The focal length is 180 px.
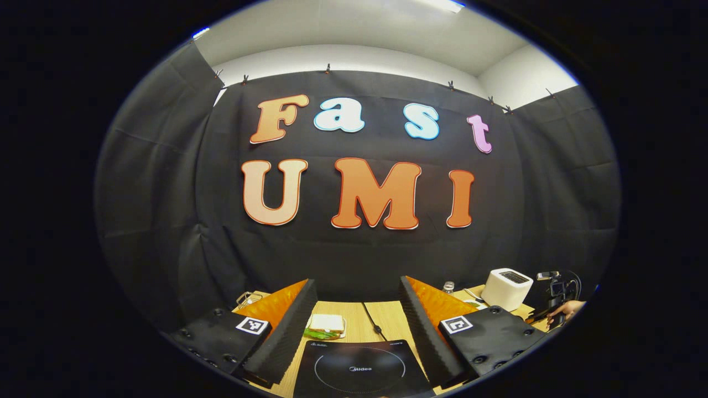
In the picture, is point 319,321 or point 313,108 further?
point 313,108

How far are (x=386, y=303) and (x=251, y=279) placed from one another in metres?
0.655

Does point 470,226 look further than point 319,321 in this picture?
Yes

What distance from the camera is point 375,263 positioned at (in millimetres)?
691

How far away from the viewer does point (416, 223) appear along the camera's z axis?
688 mm

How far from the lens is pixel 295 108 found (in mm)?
716

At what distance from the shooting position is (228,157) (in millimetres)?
699

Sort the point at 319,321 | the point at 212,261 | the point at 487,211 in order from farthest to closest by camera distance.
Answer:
the point at 487,211 → the point at 212,261 → the point at 319,321

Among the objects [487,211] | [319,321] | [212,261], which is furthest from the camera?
[487,211]

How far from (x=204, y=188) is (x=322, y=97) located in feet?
2.485

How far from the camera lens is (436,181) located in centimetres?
69.6

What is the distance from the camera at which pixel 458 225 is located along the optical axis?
68.9cm

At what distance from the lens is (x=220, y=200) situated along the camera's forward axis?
0.666 metres

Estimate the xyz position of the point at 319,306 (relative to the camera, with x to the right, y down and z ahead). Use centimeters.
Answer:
(-13.5, 48.3, 57.8)

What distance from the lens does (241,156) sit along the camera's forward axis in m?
0.693

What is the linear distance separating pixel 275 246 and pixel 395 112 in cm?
87.4

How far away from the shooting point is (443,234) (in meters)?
0.690

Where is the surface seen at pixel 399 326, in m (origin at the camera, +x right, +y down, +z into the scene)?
(0.156, 0.490, 0.440)

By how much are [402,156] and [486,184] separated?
470 millimetres

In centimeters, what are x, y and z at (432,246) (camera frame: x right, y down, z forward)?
(34.3, 22.8, 69.0)

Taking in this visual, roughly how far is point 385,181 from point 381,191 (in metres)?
0.051

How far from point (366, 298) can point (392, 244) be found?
33.2 cm
